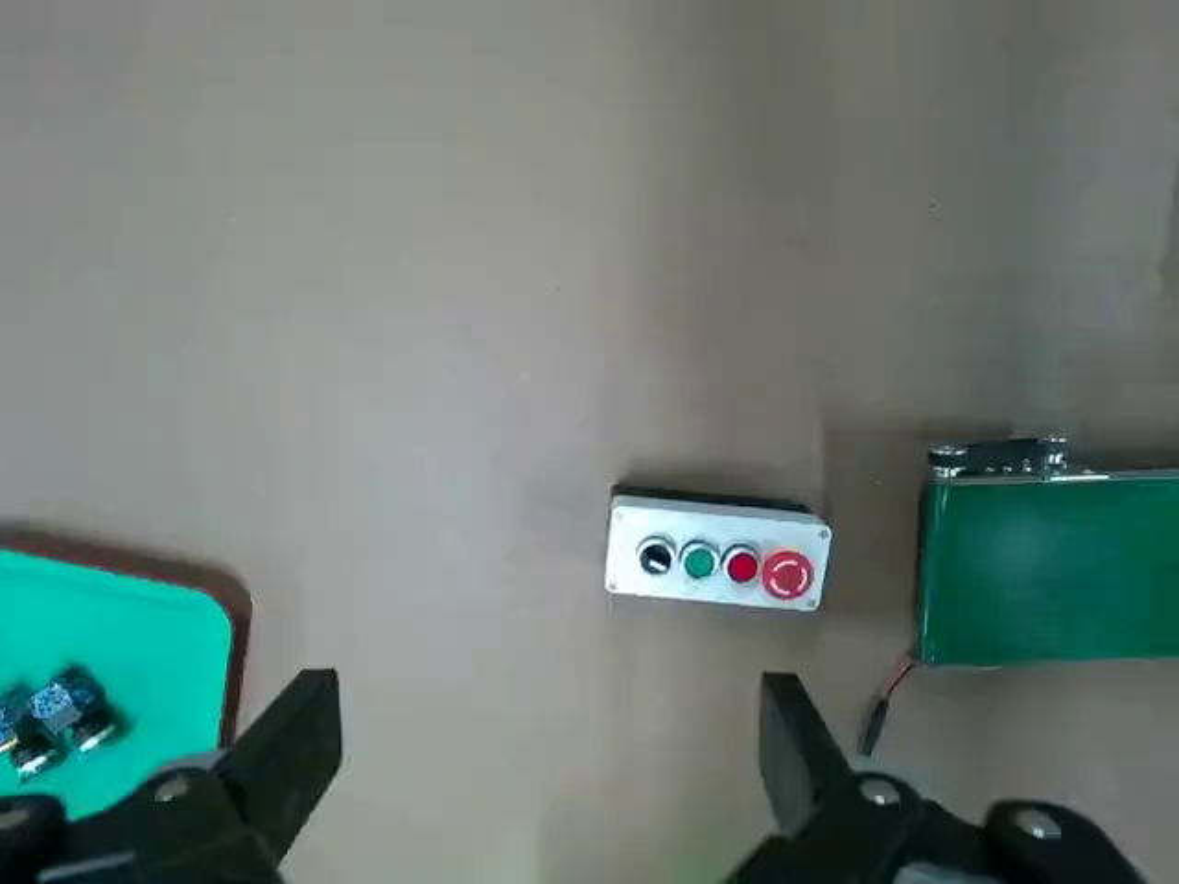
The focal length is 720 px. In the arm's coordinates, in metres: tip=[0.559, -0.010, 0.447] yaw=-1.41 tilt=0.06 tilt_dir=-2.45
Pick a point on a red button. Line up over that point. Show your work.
Red button: at (787, 571)
Going straight down, the gripper lands at: (575, 417)
Offset right in the picture ≈ 0.159 m
Offset up in the picture ≈ -0.106 m
Picture right, in the arm's axes = (cos(yaw), sin(yaw)) = (cos(-1.41), sin(-1.41)) = (0.160, -0.987)
Picture up, in the arm's axes = (-sin(yaw), cos(yaw)) = (0.987, 0.160)
Move = offset right × picture right + offset up × picture up = 0.159 × (0.160, -0.987) + (-0.106) × (0.987, 0.160) = (-0.079, -0.174) m
Target = tip + move = (0.559, -0.010) + (-0.079, -0.174) = (0.480, -0.184) m
Length of the move = √((-0.079)² + (-0.174)²) = 0.191 m
Lined up already (within 0.02 m)? 0.191 ≥ 0.02, so no
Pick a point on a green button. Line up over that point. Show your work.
Green button: at (697, 557)
Going straight down, the gripper lands at: (575, 417)
Offset right in the picture ≈ 0.093 m
Offset up in the picture ≈ -0.097 m
Picture right, in the arm's axes = (cos(yaw), sin(yaw)) = (cos(-1.41), sin(-1.41)) = (0.160, -0.987)
Picture up, in the arm's axes = (-sin(yaw), cos(yaw)) = (0.987, 0.160)
Move = offset right × picture right + offset up × picture up = 0.093 × (0.160, -0.987) + (-0.097) × (0.987, 0.160) = (-0.081, -0.107) m
Target = tip + move = (0.559, -0.010) + (-0.081, -0.107) = (0.478, -0.117) m
Length of the move = √((-0.081)² + (-0.107)²) = 0.134 m
Lined up already (within 0.02 m)? 0.134 ≥ 0.02, so no
